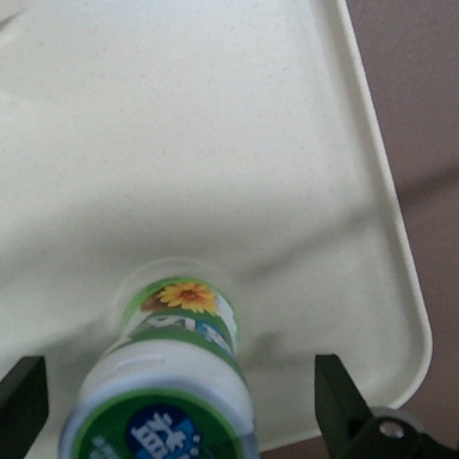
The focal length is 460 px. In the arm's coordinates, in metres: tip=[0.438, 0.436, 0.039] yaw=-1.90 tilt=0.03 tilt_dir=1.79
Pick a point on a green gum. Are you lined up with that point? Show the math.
Green gum: pixel (165, 423)
Where the gripper would land: (185, 360)
Error right in the image ≈ -0.001 m
Error up in the image ≈ 0.002 m
Image right, in the arm's axes = (cos(yaw), sin(yaw)) = (cos(-1.90), sin(-1.90)) = (-0.323, -0.946)
Image up, in the arm's axes = (-sin(yaw), cos(yaw)) = (0.946, -0.323)
Move = error right × image right + error up × image up = -0.001 × (-0.323, -0.946) + 0.002 × (0.946, -0.323) = (0.002, 0.000) m
Target = tip + move = (0.438, 0.436) + (0.002, 0.000) = (0.440, 0.436) m
Distance to move = √(0.002² + 0.000²) = 0.002 m
Lined up (within 0.02 m)? 0.002 < 0.02, so yes
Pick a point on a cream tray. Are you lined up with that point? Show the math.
Cream tray: pixel (184, 93)
Where the gripper would land: (185, 360)
Error right in the image ≈ -0.002 m
Error up in the image ≈ 0.091 m
Image right, in the arm's axes = (cos(yaw), sin(yaw)) = (cos(-1.90), sin(-1.90)) = (-0.323, -0.946)
Image up, in the arm's axes = (-sin(yaw), cos(yaw)) = (0.946, -0.323)
Move = error right × image right + error up × image up = -0.002 × (-0.323, -0.946) + 0.091 × (0.946, -0.323) = (0.087, -0.028) m
Target = tip + move = (0.438, 0.436) + (0.087, -0.028) = (0.525, 0.408) m
Distance to move = √(0.087² + (-0.028)²) = 0.091 m
Lined up (within 0.02 m)? 0.091 ≥ 0.02, so no
